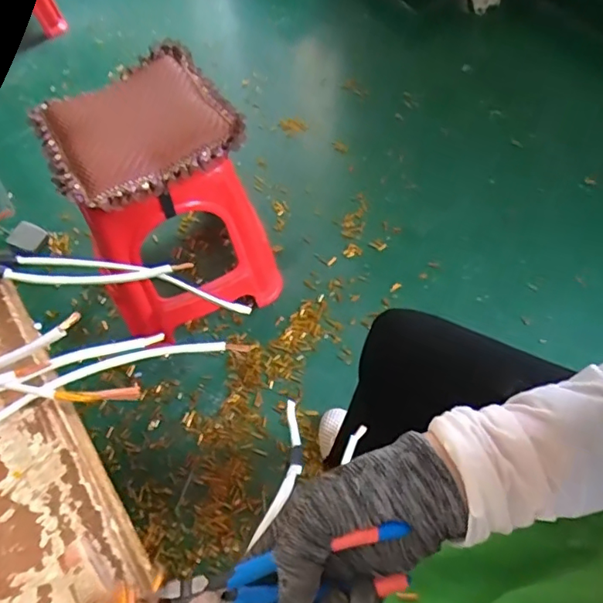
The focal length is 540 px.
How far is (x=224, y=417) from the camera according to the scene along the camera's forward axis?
3.825 ft

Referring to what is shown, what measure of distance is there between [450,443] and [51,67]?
2010mm

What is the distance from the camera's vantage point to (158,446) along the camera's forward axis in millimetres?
1140

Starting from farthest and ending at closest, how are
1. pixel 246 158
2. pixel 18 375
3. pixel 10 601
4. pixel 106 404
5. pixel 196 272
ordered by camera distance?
pixel 246 158
pixel 196 272
pixel 106 404
pixel 18 375
pixel 10 601

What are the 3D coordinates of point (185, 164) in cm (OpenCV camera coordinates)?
(-19.9, -23.5, 91.9)

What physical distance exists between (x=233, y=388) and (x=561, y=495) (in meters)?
0.95

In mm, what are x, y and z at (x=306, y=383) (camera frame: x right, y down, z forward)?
(11, 183, 1204)

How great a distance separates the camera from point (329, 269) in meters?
1.36

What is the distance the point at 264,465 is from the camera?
1119 mm

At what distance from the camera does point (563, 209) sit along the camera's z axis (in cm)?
154.6

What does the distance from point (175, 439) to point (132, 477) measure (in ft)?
0.37

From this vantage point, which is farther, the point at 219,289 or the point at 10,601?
the point at 219,289

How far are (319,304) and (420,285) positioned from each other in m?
0.26

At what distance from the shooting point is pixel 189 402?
1181mm

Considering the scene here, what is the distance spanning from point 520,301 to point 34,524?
1147 millimetres

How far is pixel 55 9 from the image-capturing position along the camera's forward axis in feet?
6.08

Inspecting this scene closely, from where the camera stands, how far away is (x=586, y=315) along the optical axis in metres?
1.23

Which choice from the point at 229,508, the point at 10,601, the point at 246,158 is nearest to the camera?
the point at 10,601

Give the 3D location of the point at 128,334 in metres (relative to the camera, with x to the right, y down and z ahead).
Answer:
(-0.420, 0.080, 1.307)

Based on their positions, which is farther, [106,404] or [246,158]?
[246,158]

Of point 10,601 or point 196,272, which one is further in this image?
point 196,272

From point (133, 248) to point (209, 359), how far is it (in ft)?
1.14

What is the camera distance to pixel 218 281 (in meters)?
1.24
